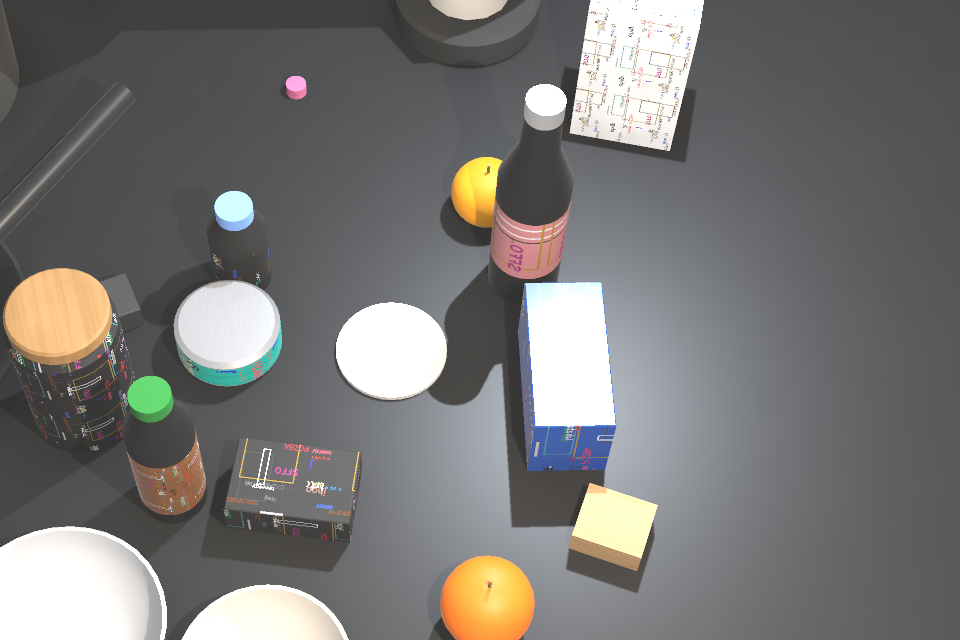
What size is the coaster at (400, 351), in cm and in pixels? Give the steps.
Real size ≈ 9.0 cm
Endpoints: (336, 351), (446, 351)
Size in pixels = 446 − 336 = 110 px
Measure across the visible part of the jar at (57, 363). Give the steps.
Real size ≈ 8.0 cm
Endpoints: (18, 377), (125, 342)
Size in pixels = √((125 − 18)² + (377 − 342)²) = 113 px
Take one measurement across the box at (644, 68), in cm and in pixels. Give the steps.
Real size ≈ 9.2 cm
Endpoints: (581, 59), (687, 75)
Size in pixels = √((687 − 581)² + (75 − 59)²) = 107 px
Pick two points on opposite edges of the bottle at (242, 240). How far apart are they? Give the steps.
Real size ≈ 4.6 cm
Endpoints: (209, 245), (267, 238)
Size in pixels = √((267 − 209)² + (245 − 238)²) = 58 px
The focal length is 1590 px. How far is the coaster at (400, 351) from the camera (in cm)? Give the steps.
Depth = focal length × real size / size in pixels = 1590 × 9.0 / 110 = 130.1 cm
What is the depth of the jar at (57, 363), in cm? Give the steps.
Depth = focal length × real size / size in pixels = 1590 × 8.0 / 113 = 112.6 cm
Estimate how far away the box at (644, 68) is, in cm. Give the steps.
Depth = focal length × real size / size in pixels = 1590 × 9.2 / 107 = 136.7 cm
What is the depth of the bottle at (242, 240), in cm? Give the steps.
Depth = focal length × real size / size in pixels = 1590 × 4.6 / 58 = 126.1 cm
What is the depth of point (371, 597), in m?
1.194
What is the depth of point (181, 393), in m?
1.278
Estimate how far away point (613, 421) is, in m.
1.200
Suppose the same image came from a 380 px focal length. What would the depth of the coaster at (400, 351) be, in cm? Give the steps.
Depth = focal length × real size / size in pixels = 380 × 9.0 / 110 = 31.1 cm
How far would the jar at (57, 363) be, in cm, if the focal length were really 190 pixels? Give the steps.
Depth = focal length × real size / size in pixels = 190 × 8.0 / 113 = 13.5 cm
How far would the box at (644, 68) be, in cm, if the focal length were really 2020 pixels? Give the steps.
Depth = focal length × real size / size in pixels = 2020 × 9.2 / 107 = 173.7 cm
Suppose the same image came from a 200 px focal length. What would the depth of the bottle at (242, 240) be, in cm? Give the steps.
Depth = focal length × real size / size in pixels = 200 × 4.6 / 58 = 15.9 cm
